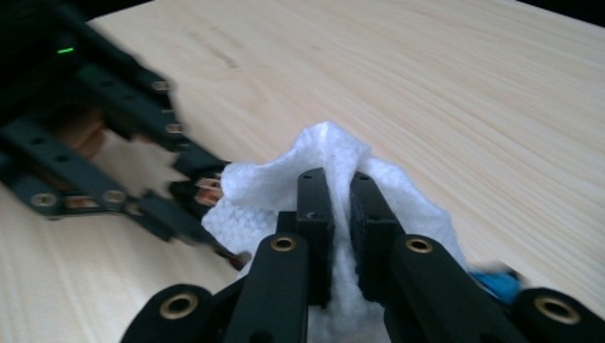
Which is at a greater distance from the camera, the white wipe at <328, 163> or pixel <520, 176>? Answer: pixel <520, 176>
Between pixel <277, 129> and the white wipe at <328, 163>, how far is it, in centimetres? Answer: approximately 13.6 cm
Guess how far pixel <204, 32> is from the lens. Give it in centimetres. Answer: approximately 33.8 cm
farther from camera: pixel <413, 195> than pixel <270, 92>? Answer: no
Compute the depth of pixel <440, 229> in camera coordinates. Give it in centimetres. Answer: approximately 9.5 cm
Camera-to-pixel <121, 319> range, in centimetres? Answer: approximately 15.5 cm
Find the distance between pixel <204, 32> and pixel <440, 229>. Give it in centimetres. Answer: approximately 33.2 cm
Using depth, how far is pixel <520, 176> from pixel <121, 319>, in centimetres? Answer: approximately 25.3 cm
